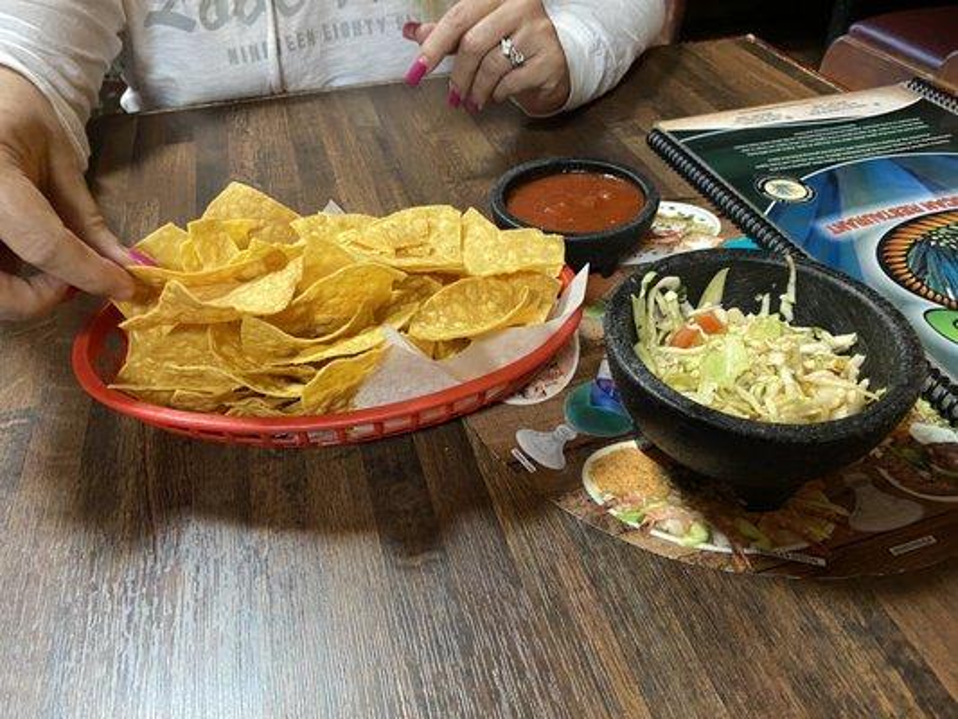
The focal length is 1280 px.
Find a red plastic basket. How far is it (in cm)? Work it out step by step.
Pixel: (299, 430)
Opposite edges: (79, 383), (550, 358)
Span in pixels = √((550 − 79)² + (383 − 358)²) = 472 px
Real span ≈ 22.3 cm
Depth = focal length × real span / span in pixels = 1280 × 22.3 / 472 = 60.5 cm
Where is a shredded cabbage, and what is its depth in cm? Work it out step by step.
Pixel: (748, 355)
Opposite edges: (633, 315), (878, 398)
Span in pixels = √((878 − 633)² + (398 − 315)²) = 259 px
Real span ≈ 11.7 cm
Depth = focal length × real span / span in pixels = 1280 × 11.7 / 259 = 57.8 cm
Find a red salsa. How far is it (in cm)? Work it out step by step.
Pixel: (576, 202)
Opposite edges: (505, 204), (644, 200)
Span in pixels = √((644 − 505)² + (204 − 200)²) = 139 px
Real span ≈ 8.0 cm
Depth = focal length × real span / span in pixels = 1280 × 8.0 / 139 = 73.7 cm
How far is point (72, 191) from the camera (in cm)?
68.4
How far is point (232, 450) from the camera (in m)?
0.614
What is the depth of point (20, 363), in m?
0.680
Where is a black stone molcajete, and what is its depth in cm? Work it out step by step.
Pixel: (750, 441)
Opposite edges: (613, 376), (922, 376)
Span in pixels = 922 − 613 = 309 px
Real span ≈ 12.9 cm
Depth = focal length × real span / span in pixels = 1280 × 12.9 / 309 = 53.4 cm
